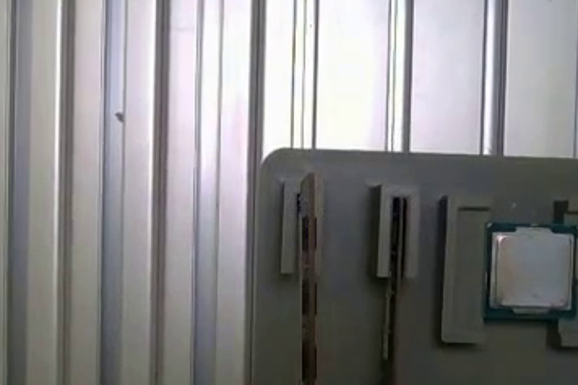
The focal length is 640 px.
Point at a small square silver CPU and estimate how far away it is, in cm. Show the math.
Pixel: (531, 257)
Opposite edges: (530, 313), (533, 226)
Size in the image = sqrt((533 - 530)^2 + (313 - 226)^2) = 87 px
Physical size ≈ 3.4 cm
Depth = focal length * physical size / size in the image = 640 * 3.4 / 87 = 25.0 cm
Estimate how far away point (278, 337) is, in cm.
26.4
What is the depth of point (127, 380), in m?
0.270
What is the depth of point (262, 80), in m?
0.265
